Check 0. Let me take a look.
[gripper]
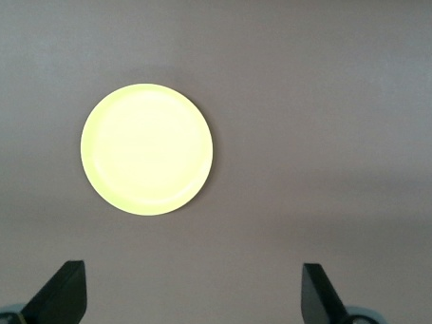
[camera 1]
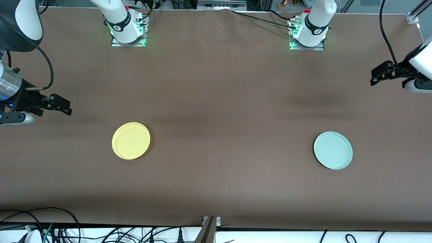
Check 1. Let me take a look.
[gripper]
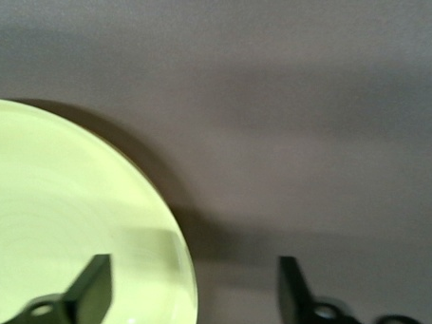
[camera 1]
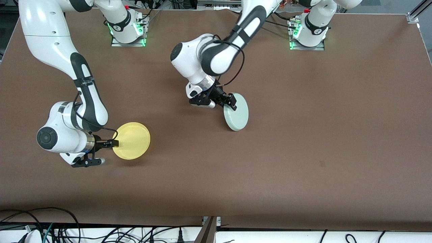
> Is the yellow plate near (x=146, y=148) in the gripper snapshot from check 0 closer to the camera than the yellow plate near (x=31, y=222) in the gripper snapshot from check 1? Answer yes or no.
no
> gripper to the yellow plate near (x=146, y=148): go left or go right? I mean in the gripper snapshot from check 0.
left
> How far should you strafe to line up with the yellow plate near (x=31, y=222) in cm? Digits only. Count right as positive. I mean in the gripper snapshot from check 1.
-8.4
